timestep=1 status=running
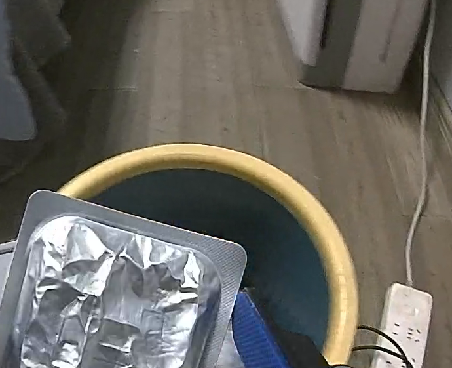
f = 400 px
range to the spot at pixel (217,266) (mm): 121
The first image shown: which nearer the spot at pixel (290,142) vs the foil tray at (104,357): foil tray at (104,357)
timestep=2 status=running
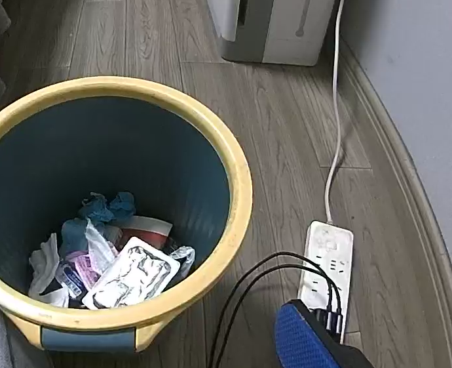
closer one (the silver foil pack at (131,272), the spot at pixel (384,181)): silver foil pack at (131,272)
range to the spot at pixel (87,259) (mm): 436
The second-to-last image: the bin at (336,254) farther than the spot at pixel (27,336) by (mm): 195
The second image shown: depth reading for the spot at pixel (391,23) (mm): 676
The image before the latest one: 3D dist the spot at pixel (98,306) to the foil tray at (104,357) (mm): 15
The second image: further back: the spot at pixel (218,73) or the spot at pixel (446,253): spot at pixel (218,73)
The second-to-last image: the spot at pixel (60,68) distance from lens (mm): 803
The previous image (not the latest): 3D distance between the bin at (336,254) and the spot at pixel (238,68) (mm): 604
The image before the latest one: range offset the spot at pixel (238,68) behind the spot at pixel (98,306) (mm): 715
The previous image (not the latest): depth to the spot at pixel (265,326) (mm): 100
